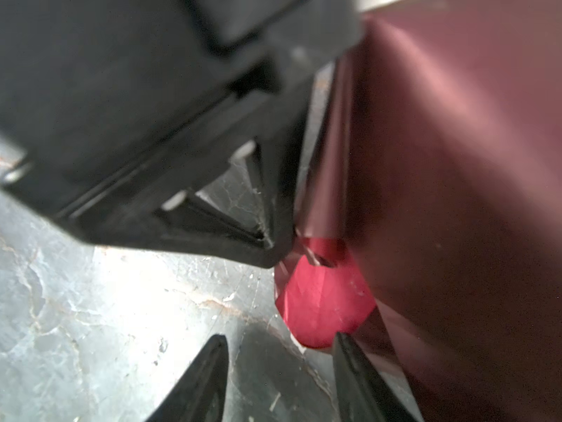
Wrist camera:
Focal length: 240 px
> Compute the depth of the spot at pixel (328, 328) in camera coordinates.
Around 99 millimetres
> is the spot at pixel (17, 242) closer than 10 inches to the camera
Yes
